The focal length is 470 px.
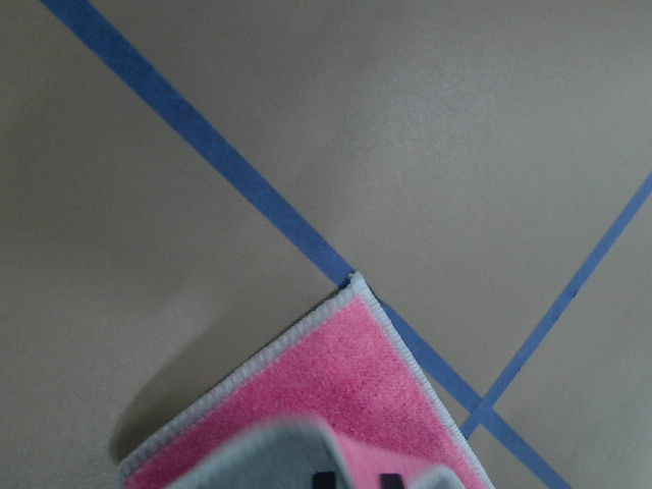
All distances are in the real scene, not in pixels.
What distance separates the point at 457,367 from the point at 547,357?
62mm

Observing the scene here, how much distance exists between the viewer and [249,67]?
0.555ft

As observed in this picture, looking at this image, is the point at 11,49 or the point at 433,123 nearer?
the point at 11,49

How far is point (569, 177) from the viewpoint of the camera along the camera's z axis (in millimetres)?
243

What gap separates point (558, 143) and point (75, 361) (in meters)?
0.234

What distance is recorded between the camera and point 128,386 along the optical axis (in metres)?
0.174

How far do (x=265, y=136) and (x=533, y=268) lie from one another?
0.512 feet

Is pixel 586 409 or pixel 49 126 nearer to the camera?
pixel 49 126

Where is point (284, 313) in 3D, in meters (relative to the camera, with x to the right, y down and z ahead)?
(-0.017, 0.027, 0.193)

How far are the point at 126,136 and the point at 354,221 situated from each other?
92 mm

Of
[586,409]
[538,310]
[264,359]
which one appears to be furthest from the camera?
[586,409]

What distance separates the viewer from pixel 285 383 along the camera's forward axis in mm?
196

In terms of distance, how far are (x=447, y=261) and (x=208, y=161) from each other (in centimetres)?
11.8

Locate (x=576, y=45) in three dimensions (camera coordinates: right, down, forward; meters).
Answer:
(0.121, -0.097, 0.228)

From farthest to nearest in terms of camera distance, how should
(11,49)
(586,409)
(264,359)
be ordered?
(586,409)
(264,359)
(11,49)

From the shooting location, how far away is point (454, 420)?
0.243 metres

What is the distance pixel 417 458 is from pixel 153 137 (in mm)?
190

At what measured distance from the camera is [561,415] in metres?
0.278

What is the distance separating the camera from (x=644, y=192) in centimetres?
26.8

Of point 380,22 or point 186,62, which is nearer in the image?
point 186,62

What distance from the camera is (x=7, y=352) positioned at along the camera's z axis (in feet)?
0.511

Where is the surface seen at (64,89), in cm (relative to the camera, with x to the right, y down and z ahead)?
(-8.2, -4.9, 14.8)

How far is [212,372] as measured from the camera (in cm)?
18.6
